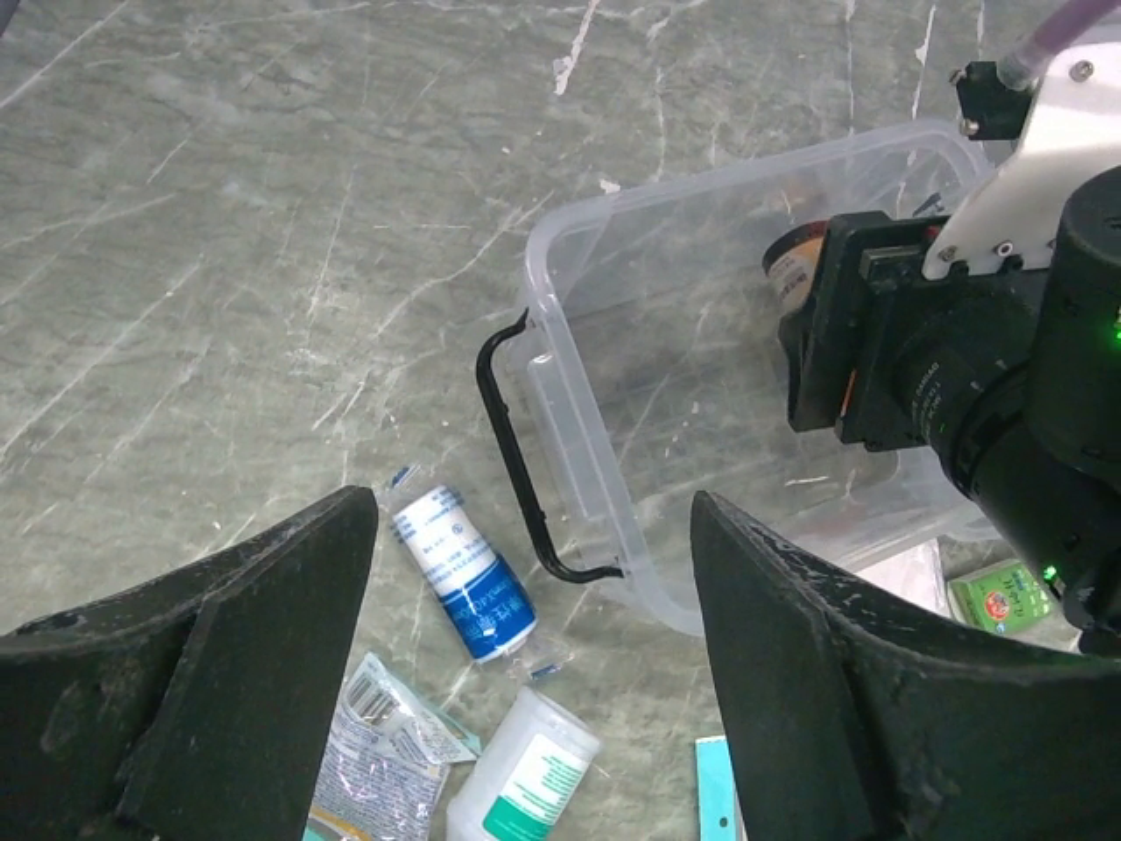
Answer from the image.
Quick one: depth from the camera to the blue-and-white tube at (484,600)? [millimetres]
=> 312
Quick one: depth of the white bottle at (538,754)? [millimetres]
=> 294
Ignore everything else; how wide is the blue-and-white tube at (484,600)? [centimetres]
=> 3.4
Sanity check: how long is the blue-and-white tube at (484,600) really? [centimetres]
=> 8.1
